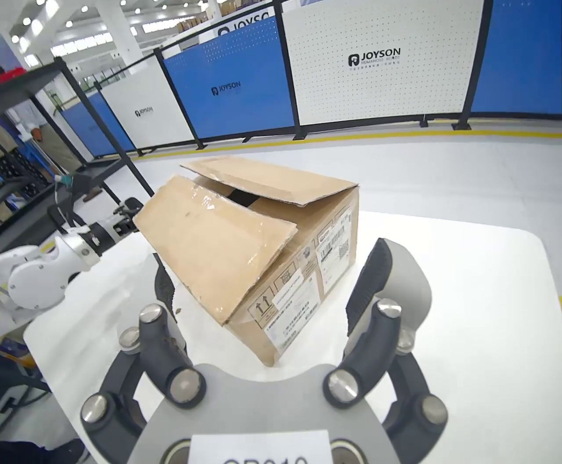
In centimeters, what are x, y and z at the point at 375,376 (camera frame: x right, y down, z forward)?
(2.9, 4.3, 6.2)

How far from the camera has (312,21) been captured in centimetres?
166.4

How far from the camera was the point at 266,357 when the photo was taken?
0.27 metres

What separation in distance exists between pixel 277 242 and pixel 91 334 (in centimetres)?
48.3

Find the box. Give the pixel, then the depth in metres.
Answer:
(263, 229), 0.227 metres

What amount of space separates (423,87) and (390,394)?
2.39m

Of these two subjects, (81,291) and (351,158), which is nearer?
(81,291)

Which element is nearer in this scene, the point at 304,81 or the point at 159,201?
the point at 159,201

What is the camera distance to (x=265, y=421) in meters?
0.05

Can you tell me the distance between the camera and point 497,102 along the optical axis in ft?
5.27

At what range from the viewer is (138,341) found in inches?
2.95

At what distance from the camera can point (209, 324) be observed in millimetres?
370

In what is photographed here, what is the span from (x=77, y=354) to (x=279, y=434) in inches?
21.67

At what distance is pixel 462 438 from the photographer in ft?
0.65

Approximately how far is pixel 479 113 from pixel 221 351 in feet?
8.68

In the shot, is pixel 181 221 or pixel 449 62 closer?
pixel 181 221

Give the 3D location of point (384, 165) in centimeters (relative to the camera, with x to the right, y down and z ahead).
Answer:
(87.2, -52.6, 168.7)

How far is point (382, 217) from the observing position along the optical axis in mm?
432
